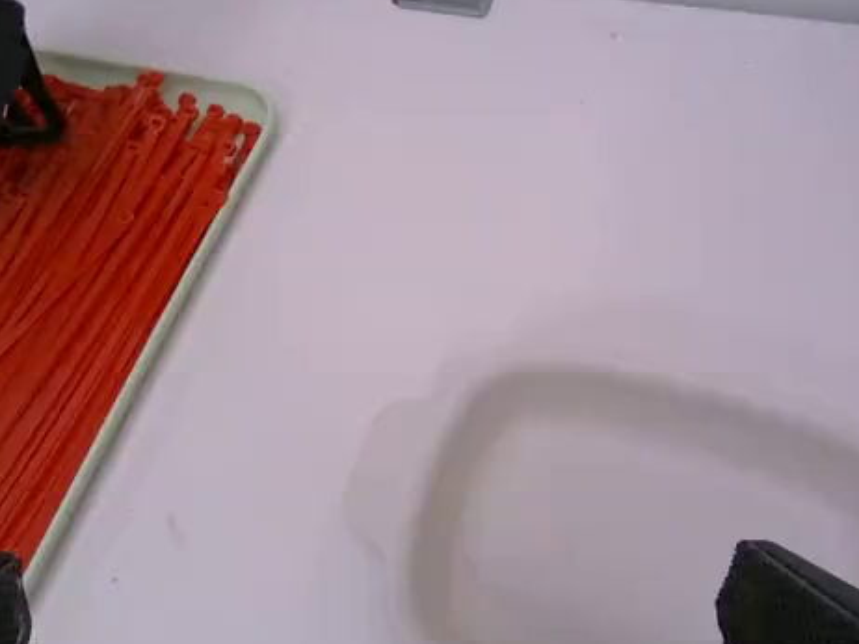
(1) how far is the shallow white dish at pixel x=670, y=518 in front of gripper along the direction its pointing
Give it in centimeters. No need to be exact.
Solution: 16 centimeters from the fingertips.
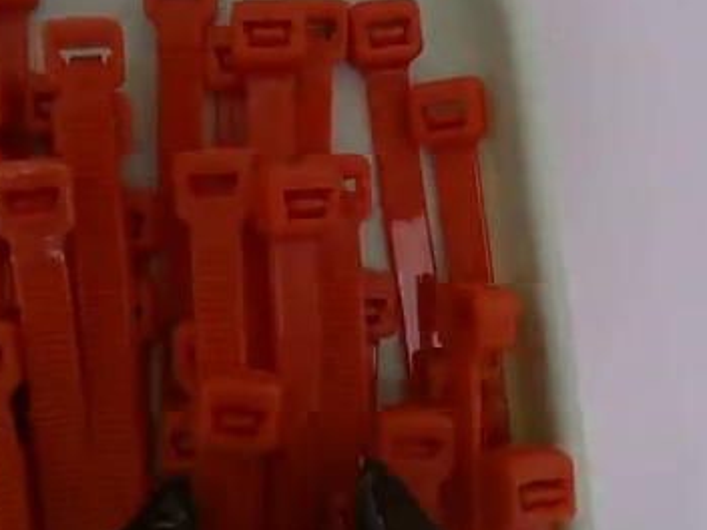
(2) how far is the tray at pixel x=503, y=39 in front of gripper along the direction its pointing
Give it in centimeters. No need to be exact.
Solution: 3 centimeters from the fingertips.
